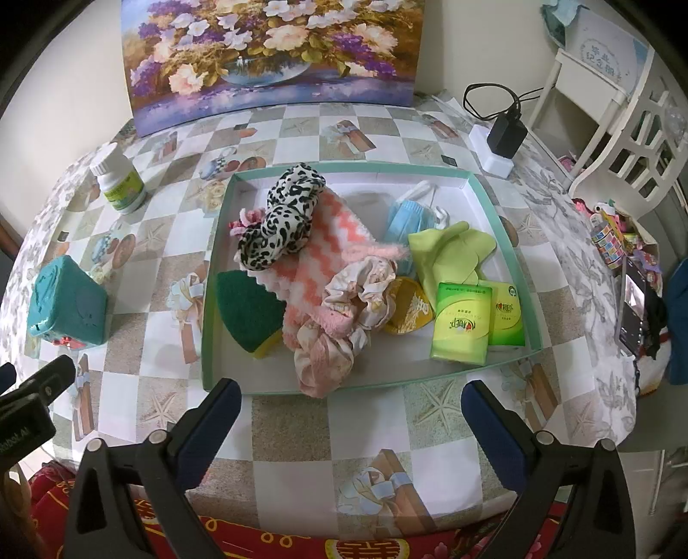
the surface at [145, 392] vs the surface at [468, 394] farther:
the surface at [145, 392]
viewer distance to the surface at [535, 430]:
19.4 cm
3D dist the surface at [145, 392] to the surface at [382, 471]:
22.3 cm
